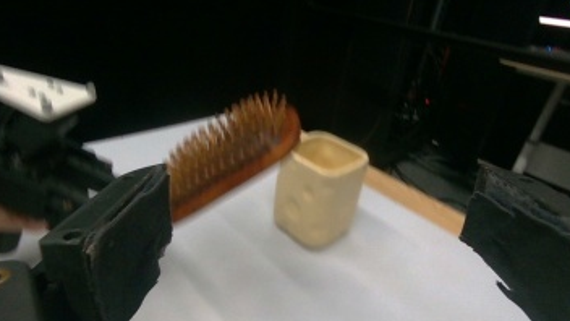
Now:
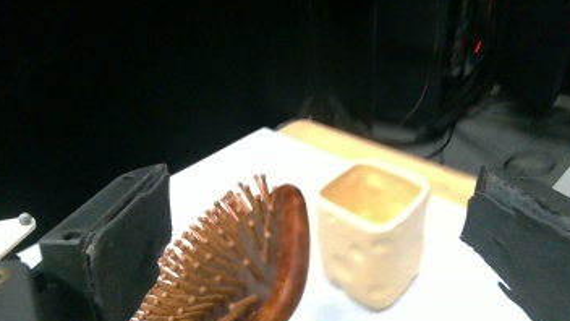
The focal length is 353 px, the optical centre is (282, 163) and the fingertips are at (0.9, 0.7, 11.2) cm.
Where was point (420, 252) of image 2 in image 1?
[352, 214]
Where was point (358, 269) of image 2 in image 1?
[305, 209]
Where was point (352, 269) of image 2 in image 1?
[300, 210]
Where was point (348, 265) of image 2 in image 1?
[298, 205]
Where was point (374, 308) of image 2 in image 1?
[311, 248]
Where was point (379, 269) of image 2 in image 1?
[321, 210]
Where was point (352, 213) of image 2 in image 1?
[310, 161]
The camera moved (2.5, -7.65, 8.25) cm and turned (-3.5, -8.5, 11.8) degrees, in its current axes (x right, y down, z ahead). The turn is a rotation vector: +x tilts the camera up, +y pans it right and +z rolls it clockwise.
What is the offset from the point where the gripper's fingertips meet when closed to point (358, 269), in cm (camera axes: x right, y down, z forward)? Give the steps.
Same point in image 1: (305, 209)
Lens distortion: small
With the camera's turn undone = (305, 209) rotated by (3.5, 8.5, -11.8) degrees = (365, 177)
Parallax in y = 177 - 269 = -92 px
Pixels from centre = 177 - 163 = 14 px
Depth = (focal length × move down - pixels from centre × move ahead) / parallax = (353 × (-7.65) - 14 × 8.25) / (-92) = (-2700.45 - 115.5) / (-92) = -2815.95 / (-92) = 30.6 cm
Right of the camera = (x - centre x) × depth / focal length = (358 - 282) × 30.6 / 353 = 6.6 cm
Down from the camera = (y - centre y) × depth / focal length = (269 - 163) × 30.6 / 353 = 9.2 cm
From the fingertips = (right, down, depth) - fingertips = (6.6, 9.2, 30.6) - (0.9, 0.7, 11.2) = (5.7, 8.5, 19.4) cm
Is that point where the fingertips would close? no
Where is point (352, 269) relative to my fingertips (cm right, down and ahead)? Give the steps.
Same point in image 1: (300, 210)
Lens distortion: small
With the camera's turn undone = (300, 210) rotated by (3.5, 8.5, -11.8) degrees = (360, 179)
Parallax in y = 179 - 269 = -90 px
Pixels from centre = 179 - 163 = 16 px
Depth = (focal length × move down - pixels from centre × move ahead) / parallax = (353 × (-7.65) - 16 × 8.25) / (-90) = (-2700.45 - 132) / (-90) = -2832.45 / (-90) = 31.5 cm
Right of the camera = (x - centre x) × depth / focal length = (352 - 282) × 31.5 / 353 = 6.2 cm
Down from the camera = (y - centre y) × depth / focal length = (269 - 163) × 31.5 / 353 = 9.5 cm
From the fingertips = (right, down, depth) - fingertips = (6.2, 9.5, 31.5) - (0.9, 0.7, 11.2) = (5.3, 8.8, 20.3) cm
Is that point where the fingertips would close? no
